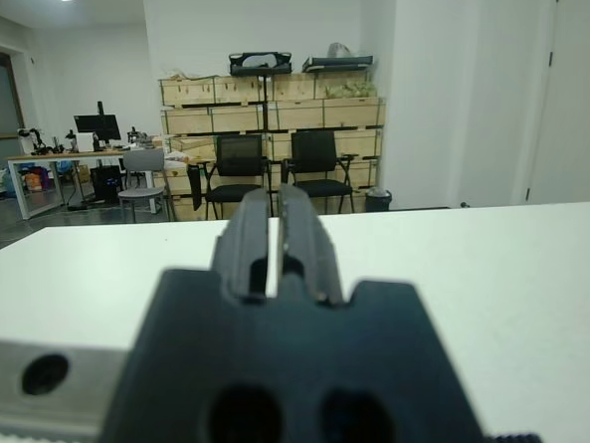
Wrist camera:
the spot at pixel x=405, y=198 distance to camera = 105 in.
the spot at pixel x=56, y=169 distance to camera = 119 in.
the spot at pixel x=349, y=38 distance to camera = 108 in.
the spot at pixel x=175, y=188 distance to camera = 98 in.
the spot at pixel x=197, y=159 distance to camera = 104 in.
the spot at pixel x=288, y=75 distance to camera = 101 in.
